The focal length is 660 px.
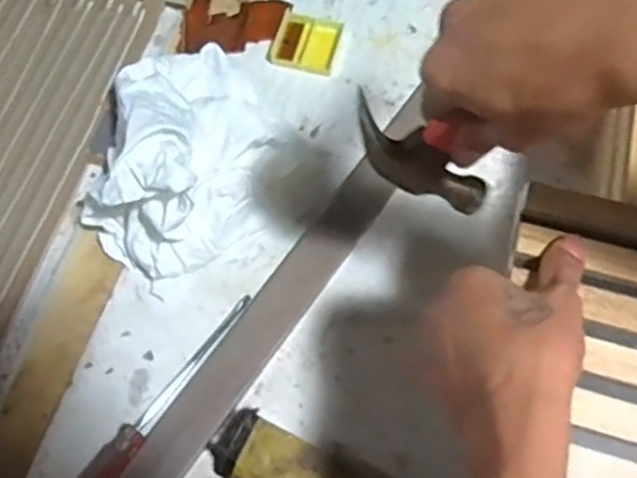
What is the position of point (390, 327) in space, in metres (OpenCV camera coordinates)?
(0.060, 0.074, 0.564)

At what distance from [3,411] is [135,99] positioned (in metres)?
0.276

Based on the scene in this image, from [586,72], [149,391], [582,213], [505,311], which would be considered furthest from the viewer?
[149,391]

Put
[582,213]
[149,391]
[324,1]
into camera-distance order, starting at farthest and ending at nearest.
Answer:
1. [324,1]
2. [149,391]
3. [582,213]

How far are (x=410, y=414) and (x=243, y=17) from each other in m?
0.442

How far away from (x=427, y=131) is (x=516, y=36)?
10.7 cm

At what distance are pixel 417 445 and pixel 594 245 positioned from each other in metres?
0.213

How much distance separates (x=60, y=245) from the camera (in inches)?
22.78

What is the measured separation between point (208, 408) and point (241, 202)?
6.71 inches

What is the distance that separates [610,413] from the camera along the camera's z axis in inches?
14.55

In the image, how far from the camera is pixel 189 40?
2.266 ft

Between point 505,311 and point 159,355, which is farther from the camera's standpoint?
point 159,355

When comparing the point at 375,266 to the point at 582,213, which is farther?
the point at 375,266

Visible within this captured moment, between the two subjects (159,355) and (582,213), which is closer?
(582,213)

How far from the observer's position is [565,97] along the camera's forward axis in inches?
10.39

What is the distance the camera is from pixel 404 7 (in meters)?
0.711

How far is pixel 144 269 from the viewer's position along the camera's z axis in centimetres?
57.0

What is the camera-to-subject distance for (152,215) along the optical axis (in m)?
0.529

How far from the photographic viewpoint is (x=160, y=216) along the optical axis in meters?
0.528

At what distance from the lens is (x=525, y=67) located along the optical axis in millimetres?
269

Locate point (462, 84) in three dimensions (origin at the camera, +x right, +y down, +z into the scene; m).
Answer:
(0.062, -0.067, 0.292)

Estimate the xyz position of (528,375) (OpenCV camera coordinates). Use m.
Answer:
(0.096, 0.063, 0.312)

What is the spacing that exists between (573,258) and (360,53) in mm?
370
